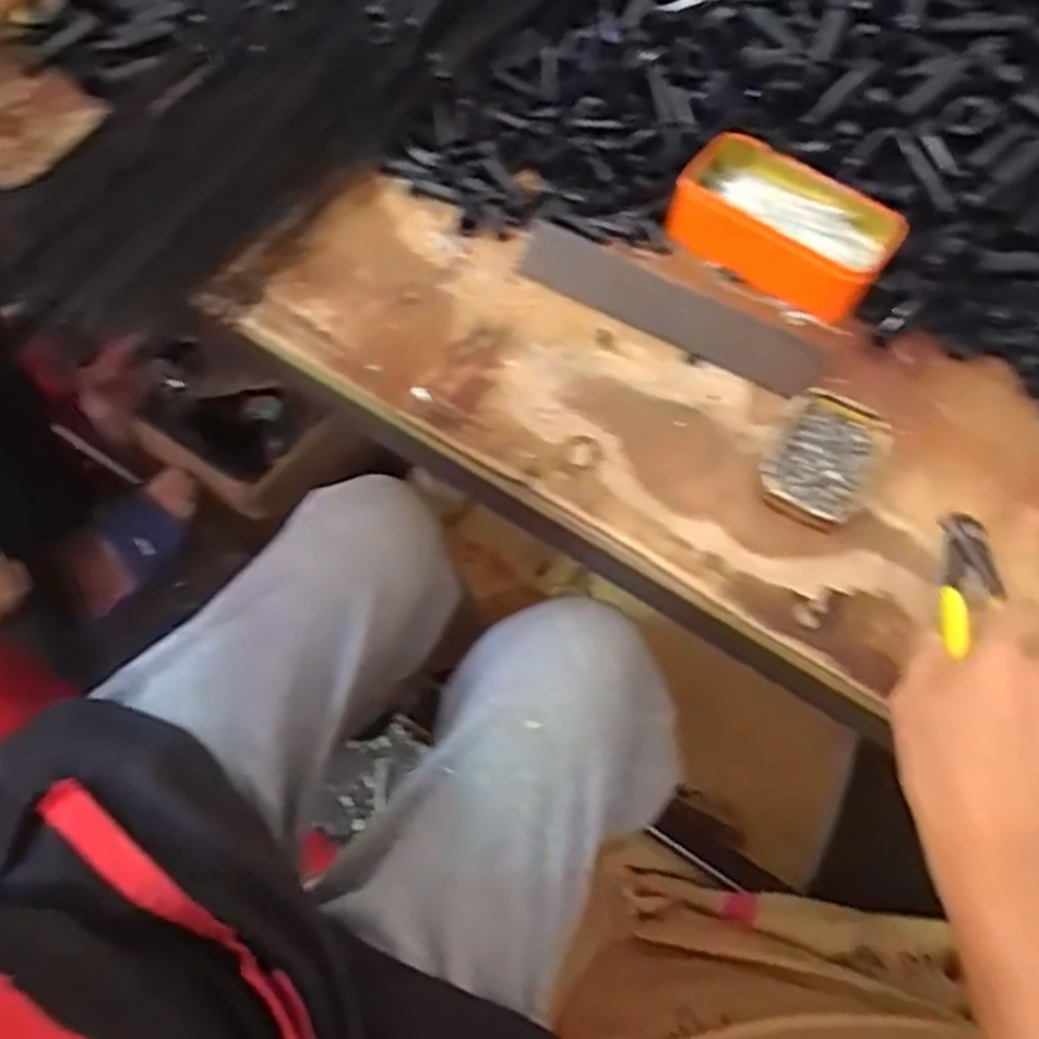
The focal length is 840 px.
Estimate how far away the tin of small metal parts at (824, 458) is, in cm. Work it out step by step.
Opposite edges: (849, 399), (794, 517)
True size ≈ 8.2 cm
Size in the image = √((849 - 794)² + (517 - 399)²) = 130 px
Distance = focal length · true size / size in the image = 840 · 8.2 / 130 = 53.0 cm
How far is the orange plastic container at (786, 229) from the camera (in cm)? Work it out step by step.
Opposite edges: (680, 173), (877, 278)
True size ≈ 16.0 cm
Size in the image = √((877 - 680)² + (278 - 173)²) = 223 px
Distance = focal length · true size / size in the image = 840 · 16.0 / 223 = 60.3 cm
